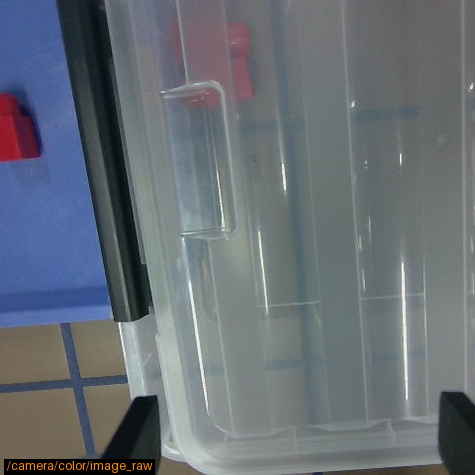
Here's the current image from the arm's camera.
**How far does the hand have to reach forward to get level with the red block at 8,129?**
0.245 meters.

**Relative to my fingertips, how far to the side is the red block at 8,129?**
0.230 meters to the left.

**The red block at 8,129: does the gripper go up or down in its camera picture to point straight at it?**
Up.

